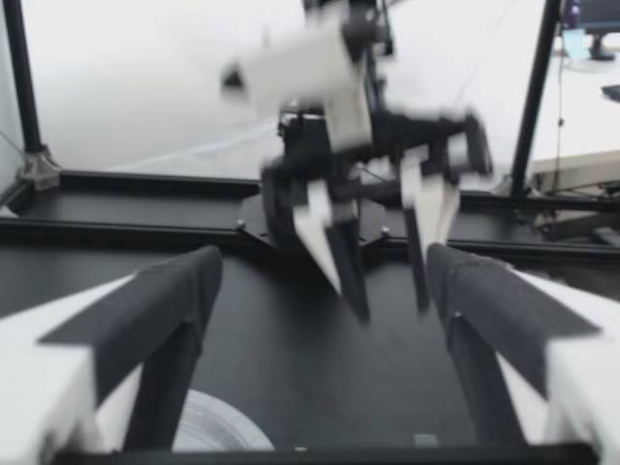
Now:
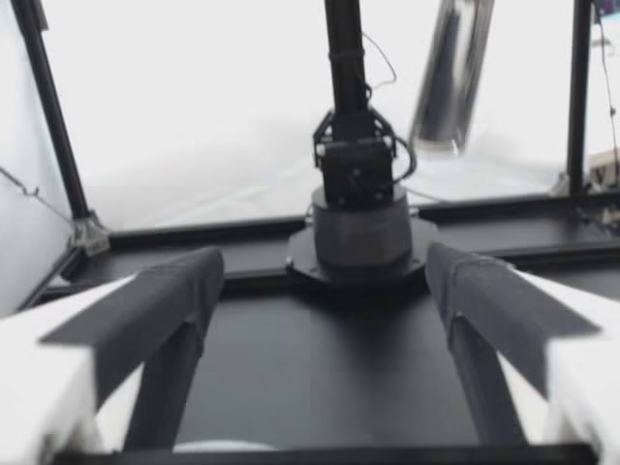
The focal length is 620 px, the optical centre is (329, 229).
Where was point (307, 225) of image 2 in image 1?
[259, 190]
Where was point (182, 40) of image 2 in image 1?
out of view
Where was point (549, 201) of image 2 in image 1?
[490, 200]
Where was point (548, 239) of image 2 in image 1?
[485, 235]
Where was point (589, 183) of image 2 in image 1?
[529, 188]
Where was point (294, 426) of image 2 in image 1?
[232, 379]
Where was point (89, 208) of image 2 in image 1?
[42, 142]
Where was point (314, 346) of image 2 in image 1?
[257, 307]
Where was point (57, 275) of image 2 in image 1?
[5, 206]
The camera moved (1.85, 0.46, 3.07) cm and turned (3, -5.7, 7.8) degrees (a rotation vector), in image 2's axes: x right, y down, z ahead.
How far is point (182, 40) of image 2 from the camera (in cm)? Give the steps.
Match in image 1: out of view, so can't triangulate
Depth ≈ 93.1 cm
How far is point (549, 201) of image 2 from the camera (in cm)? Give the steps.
Match in image 1: (490, 200)
Lens distortion: small
With the camera's turn undone = (490, 200) rotated by (-3, 5.7, -7.8) degrees = (554, 206)
Disparity in x = 554 - 549 = 5 px, too small to triangulate
Depth ≈ 88.4 cm
